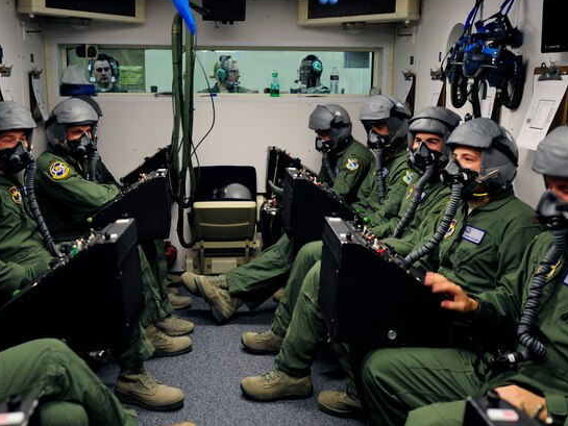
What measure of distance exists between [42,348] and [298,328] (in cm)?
132

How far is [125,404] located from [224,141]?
2.70m

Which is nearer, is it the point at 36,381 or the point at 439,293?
the point at 36,381

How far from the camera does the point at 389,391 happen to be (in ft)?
6.98

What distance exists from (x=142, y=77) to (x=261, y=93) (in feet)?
3.76

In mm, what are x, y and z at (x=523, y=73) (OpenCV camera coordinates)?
(1291, -760, 2901)

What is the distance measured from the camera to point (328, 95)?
4.98 m

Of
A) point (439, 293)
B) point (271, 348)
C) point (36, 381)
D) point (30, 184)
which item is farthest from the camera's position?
point (271, 348)

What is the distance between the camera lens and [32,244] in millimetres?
2780

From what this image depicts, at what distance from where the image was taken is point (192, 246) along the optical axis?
14.1ft

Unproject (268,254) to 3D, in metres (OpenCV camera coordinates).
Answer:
(-0.12, 0.29, 3.76)

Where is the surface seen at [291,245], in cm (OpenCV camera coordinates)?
(4, 21, 361)

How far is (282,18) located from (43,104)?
226 cm

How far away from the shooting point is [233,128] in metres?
4.89

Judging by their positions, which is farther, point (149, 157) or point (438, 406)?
point (149, 157)

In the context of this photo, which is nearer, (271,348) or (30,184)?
(30,184)

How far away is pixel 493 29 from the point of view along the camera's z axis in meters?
2.86

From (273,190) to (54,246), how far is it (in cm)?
192

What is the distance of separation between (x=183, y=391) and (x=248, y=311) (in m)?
1.08

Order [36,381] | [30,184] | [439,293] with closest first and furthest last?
[36,381] → [439,293] → [30,184]

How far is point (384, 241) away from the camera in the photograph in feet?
9.88

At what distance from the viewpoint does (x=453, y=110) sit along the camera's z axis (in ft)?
12.3

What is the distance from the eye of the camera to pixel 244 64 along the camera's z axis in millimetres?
5064
